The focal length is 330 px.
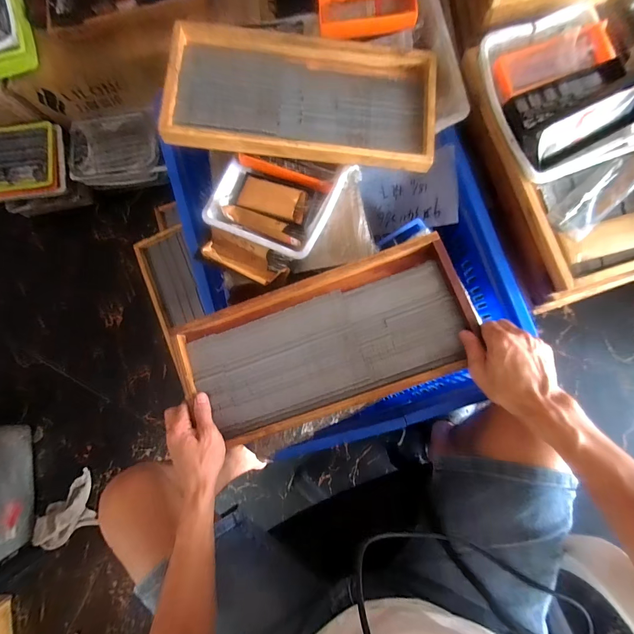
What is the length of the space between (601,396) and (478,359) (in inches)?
30.84

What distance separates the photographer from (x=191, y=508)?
412 mm

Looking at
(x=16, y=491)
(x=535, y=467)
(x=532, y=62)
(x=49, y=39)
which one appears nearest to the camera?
(x=535, y=467)

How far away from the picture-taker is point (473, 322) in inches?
17.85

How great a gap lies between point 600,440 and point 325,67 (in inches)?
25.93

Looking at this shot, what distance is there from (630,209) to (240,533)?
0.807 meters

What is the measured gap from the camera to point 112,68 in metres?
0.934

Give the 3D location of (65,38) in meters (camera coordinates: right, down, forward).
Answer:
(-0.672, -0.745, 0.881)

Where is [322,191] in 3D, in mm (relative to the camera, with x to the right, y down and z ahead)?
(10, -216, 568)

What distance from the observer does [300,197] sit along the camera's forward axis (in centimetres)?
56.1

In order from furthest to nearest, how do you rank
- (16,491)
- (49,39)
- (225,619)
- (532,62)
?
(16,491) > (49,39) > (532,62) > (225,619)

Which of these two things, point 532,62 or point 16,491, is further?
point 16,491

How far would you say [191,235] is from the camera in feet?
2.121

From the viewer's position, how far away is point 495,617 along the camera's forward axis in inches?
15.41

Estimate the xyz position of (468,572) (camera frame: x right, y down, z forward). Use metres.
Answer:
(0.191, 0.322, 0.415)

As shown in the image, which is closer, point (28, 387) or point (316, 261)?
point (316, 261)

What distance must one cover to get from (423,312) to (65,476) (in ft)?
4.075

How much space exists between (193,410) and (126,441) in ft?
2.424

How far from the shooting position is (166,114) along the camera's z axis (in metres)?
0.520

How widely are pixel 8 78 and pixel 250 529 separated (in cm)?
129.3

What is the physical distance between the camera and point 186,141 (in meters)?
0.515

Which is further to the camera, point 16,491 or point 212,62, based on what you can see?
point 16,491

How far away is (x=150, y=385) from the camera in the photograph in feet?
3.503
